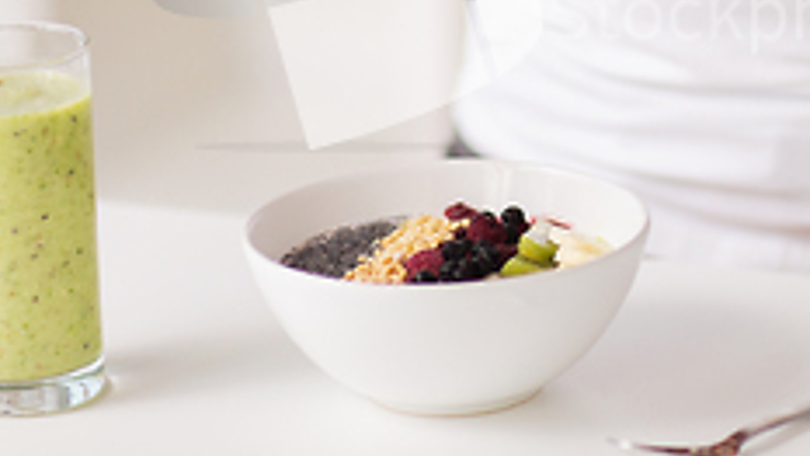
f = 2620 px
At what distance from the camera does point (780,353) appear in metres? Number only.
1.027
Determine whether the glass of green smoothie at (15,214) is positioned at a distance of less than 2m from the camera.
yes
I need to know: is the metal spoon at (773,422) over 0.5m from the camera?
yes
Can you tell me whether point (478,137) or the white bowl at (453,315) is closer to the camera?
white bowl at (453,315)
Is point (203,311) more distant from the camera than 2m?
no
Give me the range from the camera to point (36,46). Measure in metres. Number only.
1.008
